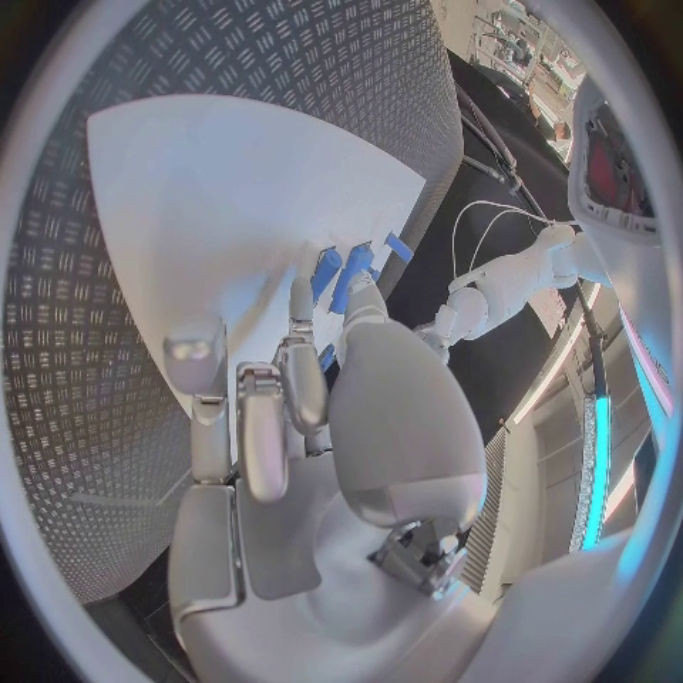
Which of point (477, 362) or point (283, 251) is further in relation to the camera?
point (477, 362)

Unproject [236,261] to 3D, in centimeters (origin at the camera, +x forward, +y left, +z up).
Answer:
(9.0, 5.1, 3.3)

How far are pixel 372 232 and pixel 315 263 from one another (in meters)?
0.11

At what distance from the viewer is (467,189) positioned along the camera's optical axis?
529mm

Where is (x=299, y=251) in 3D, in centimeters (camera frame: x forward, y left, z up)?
(12.9, 2.5, 5.0)

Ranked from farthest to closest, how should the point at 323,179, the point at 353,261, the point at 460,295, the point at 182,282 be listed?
the point at 460,295 > the point at 353,261 > the point at 323,179 > the point at 182,282

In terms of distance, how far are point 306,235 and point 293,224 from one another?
17 mm

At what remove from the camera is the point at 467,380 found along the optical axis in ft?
3.35

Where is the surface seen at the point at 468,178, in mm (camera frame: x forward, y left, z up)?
(504, -488, 473)

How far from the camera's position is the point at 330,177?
0.11 meters

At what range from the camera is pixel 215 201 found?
0.203 feet

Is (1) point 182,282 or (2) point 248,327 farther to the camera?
(2) point 248,327

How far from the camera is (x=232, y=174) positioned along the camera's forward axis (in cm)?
6.1

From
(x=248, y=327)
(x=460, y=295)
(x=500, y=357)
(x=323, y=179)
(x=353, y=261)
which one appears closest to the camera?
(x=323, y=179)

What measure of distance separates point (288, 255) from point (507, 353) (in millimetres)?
1316

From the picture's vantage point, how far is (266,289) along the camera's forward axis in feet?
0.41

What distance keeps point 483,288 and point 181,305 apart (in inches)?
18.27

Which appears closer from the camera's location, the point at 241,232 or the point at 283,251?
the point at 241,232

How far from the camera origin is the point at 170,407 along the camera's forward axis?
105 mm

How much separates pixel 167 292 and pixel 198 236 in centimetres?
2.4

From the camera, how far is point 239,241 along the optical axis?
0.276ft

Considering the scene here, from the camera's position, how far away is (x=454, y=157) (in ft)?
1.09

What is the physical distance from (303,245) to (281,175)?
0.05 meters
